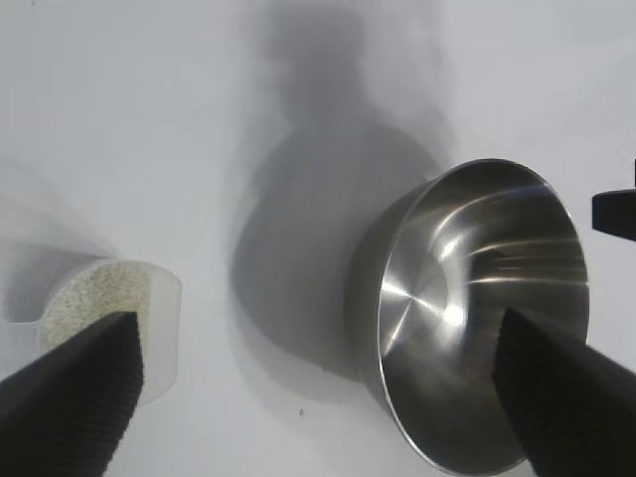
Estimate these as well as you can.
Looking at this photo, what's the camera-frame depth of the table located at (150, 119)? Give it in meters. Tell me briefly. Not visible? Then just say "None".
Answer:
0.311 m.
